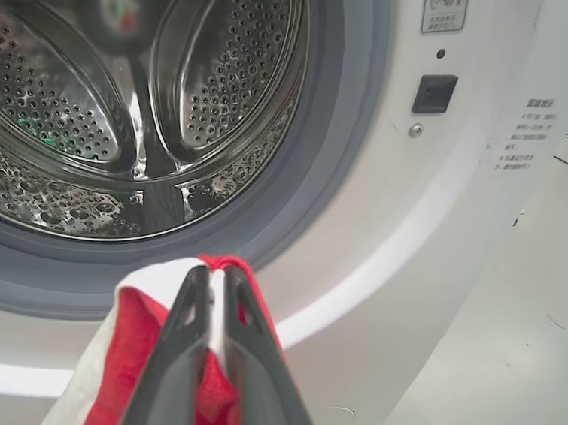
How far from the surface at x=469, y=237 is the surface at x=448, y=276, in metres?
0.041 metres
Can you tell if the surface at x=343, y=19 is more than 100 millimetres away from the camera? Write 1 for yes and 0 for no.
1
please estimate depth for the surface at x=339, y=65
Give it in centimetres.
21.0 centimetres
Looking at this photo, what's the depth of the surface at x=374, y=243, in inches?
11.0 inches
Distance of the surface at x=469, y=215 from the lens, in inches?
11.0 inches
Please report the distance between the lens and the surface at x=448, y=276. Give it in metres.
0.319 metres
